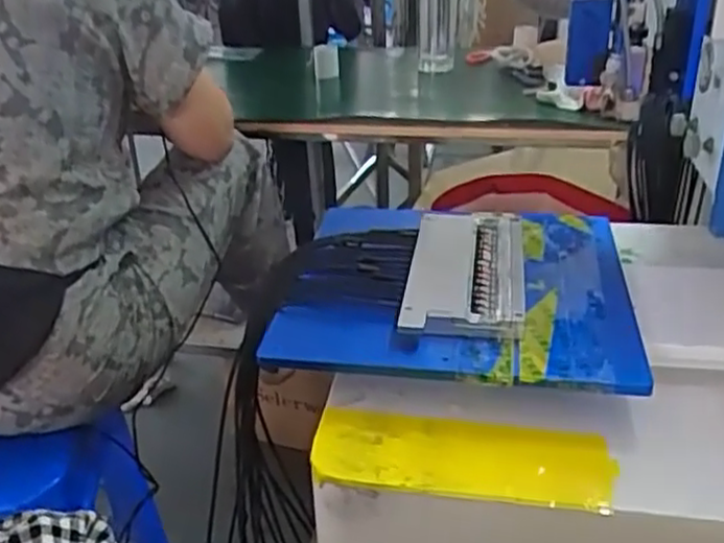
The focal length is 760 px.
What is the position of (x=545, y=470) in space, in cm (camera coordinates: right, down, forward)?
(13.0, 14.1, 54.4)

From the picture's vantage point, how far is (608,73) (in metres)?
0.767

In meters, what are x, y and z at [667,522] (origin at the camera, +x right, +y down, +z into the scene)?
(0.200, 0.165, 0.506)

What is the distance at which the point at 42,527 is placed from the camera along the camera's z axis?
0.306 metres

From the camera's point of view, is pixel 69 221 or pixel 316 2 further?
pixel 316 2

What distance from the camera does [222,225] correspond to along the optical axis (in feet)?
3.501

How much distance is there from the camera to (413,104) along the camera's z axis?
1367 millimetres

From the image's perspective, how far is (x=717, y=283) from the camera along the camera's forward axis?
0.764 meters

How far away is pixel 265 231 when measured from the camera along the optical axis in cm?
123.4

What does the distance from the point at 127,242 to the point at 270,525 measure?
386 millimetres

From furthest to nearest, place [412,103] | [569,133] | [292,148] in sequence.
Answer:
[292,148]
[412,103]
[569,133]

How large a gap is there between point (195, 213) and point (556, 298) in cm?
53.6

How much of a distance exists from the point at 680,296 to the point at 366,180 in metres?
2.032

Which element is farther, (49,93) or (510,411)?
(49,93)

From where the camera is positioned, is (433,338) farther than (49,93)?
No

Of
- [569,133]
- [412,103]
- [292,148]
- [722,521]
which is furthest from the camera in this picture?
[292,148]

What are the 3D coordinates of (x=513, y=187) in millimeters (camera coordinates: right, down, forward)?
(249, -138, 1260)

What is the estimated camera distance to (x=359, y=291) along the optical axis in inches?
27.04

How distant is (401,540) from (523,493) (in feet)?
0.328

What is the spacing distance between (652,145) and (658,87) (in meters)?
0.336

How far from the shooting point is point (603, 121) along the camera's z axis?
1099 mm

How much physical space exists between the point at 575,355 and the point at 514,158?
75.16 inches

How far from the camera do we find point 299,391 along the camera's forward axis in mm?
1643
